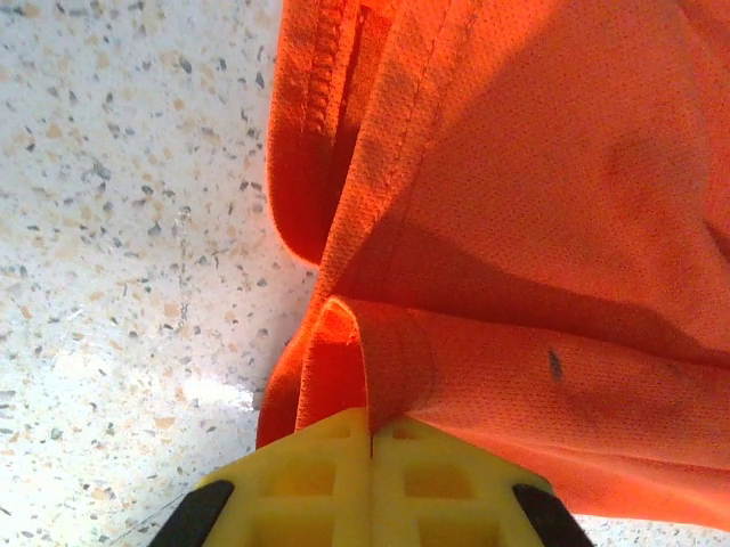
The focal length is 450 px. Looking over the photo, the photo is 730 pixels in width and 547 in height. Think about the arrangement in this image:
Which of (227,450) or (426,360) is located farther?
(227,450)

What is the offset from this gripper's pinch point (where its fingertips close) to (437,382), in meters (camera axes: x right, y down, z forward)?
(0.014, -0.011, 0.003)

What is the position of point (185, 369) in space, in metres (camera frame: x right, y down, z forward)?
(-0.051, 0.028, 0.126)

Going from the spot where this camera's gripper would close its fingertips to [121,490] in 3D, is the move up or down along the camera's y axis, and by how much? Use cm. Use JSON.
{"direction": "down", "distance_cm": 3.1}

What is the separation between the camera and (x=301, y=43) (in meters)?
0.105

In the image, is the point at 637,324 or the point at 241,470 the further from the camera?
the point at 637,324

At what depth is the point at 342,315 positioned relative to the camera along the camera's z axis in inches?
4.01

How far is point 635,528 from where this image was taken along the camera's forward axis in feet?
0.665

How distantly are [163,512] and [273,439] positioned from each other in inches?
1.77

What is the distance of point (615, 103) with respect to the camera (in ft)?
0.400

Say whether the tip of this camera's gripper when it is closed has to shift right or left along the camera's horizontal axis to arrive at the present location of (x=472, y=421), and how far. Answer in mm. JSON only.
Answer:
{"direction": "right", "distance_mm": 23}

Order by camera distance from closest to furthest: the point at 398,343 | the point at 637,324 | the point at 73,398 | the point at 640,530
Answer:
the point at 398,343
the point at 73,398
the point at 637,324
the point at 640,530

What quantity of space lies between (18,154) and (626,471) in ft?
0.681

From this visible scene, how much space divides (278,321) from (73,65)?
79 millimetres

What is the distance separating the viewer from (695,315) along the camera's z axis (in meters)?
0.145

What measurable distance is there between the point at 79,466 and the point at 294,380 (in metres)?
0.069

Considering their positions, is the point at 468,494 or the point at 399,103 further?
the point at 399,103

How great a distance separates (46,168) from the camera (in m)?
0.103

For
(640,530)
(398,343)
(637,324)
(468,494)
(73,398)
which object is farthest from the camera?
(640,530)

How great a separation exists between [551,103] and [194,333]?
0.115m

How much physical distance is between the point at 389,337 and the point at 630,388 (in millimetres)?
81

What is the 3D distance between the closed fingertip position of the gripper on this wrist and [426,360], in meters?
0.020

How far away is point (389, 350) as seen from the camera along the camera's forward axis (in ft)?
0.291

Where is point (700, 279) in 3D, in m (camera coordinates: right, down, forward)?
(0.109, 0.002, 0.142)

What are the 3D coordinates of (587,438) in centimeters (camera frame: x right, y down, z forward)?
(5.8, 4.3, 11.5)

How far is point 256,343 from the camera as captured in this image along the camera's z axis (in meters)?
0.129

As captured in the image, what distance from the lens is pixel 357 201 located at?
0.106 meters
